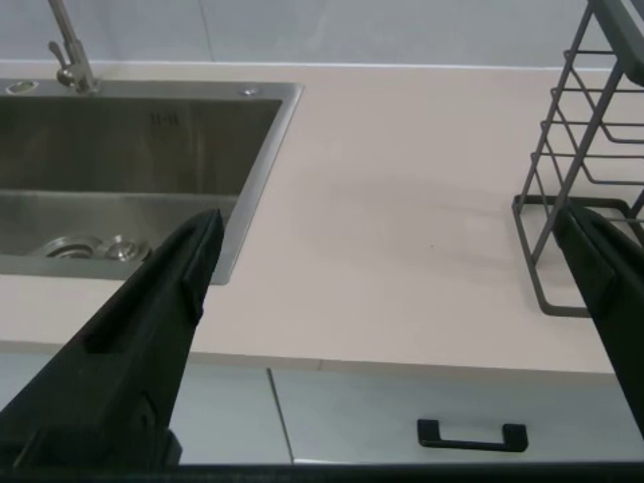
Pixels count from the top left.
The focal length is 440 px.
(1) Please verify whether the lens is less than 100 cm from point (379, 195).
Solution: yes
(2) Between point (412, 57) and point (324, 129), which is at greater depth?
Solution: point (412, 57)
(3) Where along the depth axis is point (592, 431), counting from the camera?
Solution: 38.2 cm
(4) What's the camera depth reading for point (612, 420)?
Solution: 36.4 cm
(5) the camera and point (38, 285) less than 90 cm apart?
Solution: yes
